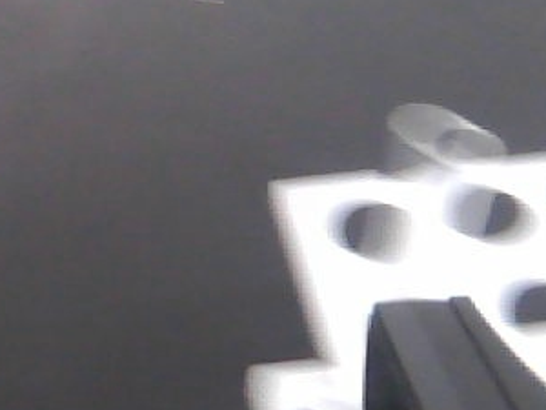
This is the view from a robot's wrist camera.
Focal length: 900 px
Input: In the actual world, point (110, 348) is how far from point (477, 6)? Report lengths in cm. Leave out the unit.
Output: 29.8
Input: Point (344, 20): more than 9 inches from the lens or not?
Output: yep
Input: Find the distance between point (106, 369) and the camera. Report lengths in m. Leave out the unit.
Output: 0.312
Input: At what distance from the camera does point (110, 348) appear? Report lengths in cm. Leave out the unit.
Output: 31.9
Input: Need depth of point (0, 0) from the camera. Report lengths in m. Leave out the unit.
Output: 0.482
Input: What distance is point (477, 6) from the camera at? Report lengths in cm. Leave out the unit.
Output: 50.5
